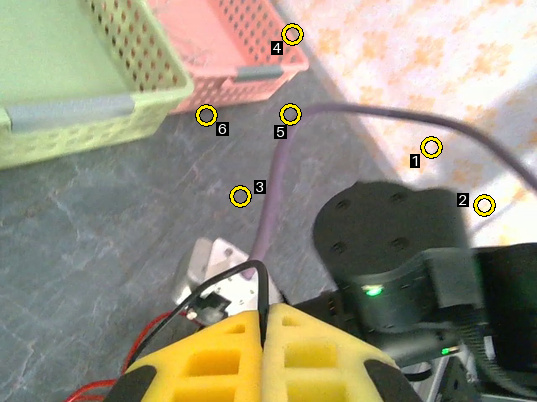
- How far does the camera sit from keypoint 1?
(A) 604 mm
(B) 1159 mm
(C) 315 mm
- A
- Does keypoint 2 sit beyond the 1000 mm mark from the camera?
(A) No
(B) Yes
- A
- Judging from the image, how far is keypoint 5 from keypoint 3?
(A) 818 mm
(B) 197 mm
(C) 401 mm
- B
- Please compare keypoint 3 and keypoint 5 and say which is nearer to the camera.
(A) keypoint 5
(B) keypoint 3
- B
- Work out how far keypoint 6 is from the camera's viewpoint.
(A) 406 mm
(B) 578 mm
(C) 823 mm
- A
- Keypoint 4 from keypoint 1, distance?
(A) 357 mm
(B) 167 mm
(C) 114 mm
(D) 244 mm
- A
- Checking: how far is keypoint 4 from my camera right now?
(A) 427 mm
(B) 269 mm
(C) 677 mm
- C
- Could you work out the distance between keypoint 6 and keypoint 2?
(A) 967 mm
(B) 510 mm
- B
